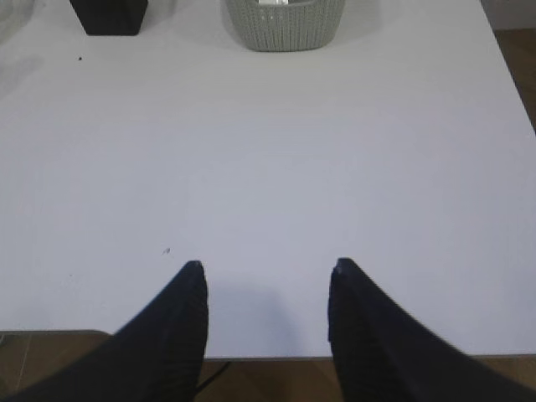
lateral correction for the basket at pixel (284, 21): right
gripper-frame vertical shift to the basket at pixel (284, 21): 48 mm up
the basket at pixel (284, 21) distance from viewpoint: 480 mm
